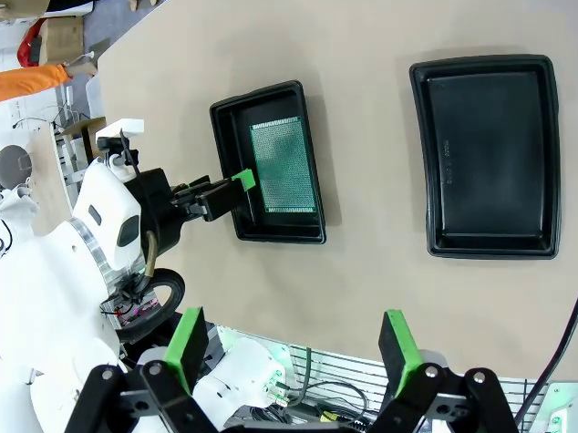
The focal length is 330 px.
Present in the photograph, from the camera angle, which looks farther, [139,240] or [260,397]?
[260,397]

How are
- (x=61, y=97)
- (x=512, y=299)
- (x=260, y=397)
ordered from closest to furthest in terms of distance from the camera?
(x=512, y=299) → (x=260, y=397) → (x=61, y=97)

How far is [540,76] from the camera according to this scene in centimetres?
21.3

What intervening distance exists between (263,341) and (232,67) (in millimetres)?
625

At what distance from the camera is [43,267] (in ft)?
0.726

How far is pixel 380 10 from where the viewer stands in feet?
0.928

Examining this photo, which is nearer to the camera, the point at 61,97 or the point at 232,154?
the point at 232,154

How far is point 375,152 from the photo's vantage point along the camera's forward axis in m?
0.343

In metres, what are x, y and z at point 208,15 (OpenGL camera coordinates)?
(-0.114, 0.285, -0.393)

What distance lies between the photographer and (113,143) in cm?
28.7

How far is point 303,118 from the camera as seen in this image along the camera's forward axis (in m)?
0.342

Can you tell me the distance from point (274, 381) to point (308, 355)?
0.554 feet

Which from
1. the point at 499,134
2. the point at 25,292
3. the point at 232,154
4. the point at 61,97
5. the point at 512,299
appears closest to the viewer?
the point at 25,292

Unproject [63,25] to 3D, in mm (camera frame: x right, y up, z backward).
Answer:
(-1854, 1597, -1889)

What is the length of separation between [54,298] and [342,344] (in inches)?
15.16

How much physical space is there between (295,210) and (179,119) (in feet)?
0.795

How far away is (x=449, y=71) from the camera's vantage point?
258 mm

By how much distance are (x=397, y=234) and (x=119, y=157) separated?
310 mm

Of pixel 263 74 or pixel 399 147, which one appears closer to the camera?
pixel 399 147

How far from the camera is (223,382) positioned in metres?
0.662

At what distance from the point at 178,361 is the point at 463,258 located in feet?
0.954

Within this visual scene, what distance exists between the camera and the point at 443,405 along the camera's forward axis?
0.083 metres

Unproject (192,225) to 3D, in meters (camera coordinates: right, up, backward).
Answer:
(-0.166, -0.015, -0.548)
